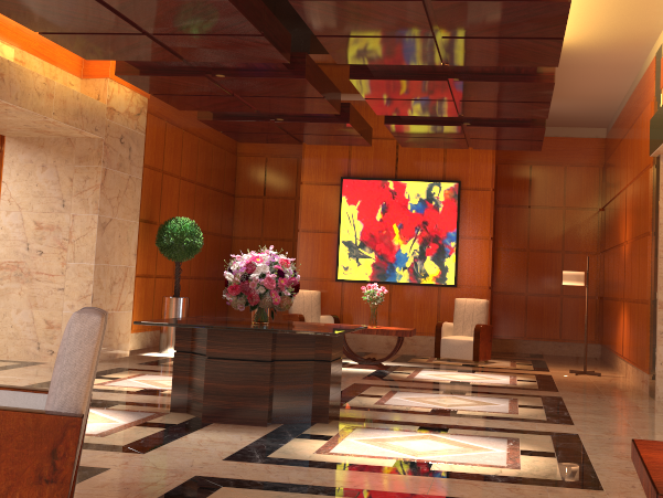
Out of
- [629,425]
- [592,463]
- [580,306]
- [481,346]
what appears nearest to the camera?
[592,463]

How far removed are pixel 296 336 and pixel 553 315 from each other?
1080cm

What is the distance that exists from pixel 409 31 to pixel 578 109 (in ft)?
28.2

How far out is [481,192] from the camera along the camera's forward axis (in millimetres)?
15894

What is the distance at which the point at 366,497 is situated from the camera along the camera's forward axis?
5.27 metres

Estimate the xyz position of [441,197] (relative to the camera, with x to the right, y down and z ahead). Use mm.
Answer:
(1808, -851, 15937)

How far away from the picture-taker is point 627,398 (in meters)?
10.9

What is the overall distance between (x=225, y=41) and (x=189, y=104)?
3.59 meters

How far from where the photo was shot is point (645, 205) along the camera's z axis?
11647 mm

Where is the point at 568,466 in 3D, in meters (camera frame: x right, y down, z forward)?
(1.55, 1.42, 6.46)

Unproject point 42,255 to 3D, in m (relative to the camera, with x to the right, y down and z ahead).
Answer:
(-3.55, 0.07, 12.17)

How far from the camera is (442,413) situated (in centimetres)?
885

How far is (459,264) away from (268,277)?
27.2 ft

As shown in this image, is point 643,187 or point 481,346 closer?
point 643,187

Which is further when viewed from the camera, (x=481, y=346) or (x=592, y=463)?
(x=481, y=346)

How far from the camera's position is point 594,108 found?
15.9m

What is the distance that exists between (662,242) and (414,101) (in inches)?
128

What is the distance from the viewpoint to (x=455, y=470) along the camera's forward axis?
241 inches

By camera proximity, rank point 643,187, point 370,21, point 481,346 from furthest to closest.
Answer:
point 481,346 → point 643,187 → point 370,21

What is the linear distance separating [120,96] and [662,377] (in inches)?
291

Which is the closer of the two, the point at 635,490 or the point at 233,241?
the point at 635,490

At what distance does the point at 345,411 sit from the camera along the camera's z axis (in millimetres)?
8696

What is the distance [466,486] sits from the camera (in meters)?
5.67
